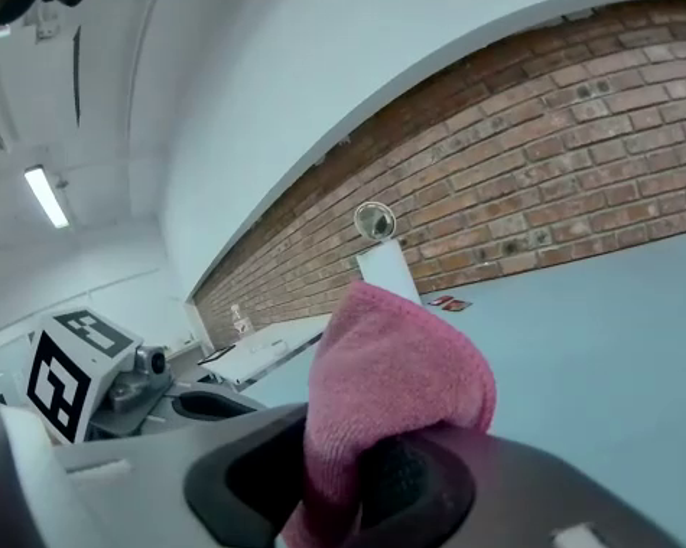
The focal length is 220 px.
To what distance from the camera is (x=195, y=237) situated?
1.872 metres

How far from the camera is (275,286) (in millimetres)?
1414

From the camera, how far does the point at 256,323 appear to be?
5.829 ft

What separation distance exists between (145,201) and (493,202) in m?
4.336

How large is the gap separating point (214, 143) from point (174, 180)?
4.306 ft

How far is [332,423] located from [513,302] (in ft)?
1.691

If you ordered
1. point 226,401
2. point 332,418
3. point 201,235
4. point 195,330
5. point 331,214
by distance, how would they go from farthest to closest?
1. point 195,330
2. point 201,235
3. point 331,214
4. point 226,401
5. point 332,418

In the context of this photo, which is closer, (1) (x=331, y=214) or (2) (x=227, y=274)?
(1) (x=331, y=214)

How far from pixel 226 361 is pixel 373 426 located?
1.054 meters

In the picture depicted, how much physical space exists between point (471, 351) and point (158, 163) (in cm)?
359.3

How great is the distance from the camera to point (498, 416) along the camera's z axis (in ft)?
0.578

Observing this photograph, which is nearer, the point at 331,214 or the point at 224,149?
the point at 331,214

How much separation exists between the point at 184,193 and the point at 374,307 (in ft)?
8.219

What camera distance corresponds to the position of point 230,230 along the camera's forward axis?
1341 mm

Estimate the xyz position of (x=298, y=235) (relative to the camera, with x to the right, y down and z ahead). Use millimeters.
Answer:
(-236, -206, 1142)

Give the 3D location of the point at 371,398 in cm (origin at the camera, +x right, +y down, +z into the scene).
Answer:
(1.2, 4.9, 7.6)

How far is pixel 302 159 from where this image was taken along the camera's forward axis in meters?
0.834

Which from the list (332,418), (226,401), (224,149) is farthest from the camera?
(224,149)

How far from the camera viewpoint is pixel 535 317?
318 mm

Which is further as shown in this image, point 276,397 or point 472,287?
point 472,287

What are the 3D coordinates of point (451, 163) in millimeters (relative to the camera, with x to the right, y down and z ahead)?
(335, -348, 613)

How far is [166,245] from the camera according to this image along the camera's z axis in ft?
9.858

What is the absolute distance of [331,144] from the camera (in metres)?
0.798
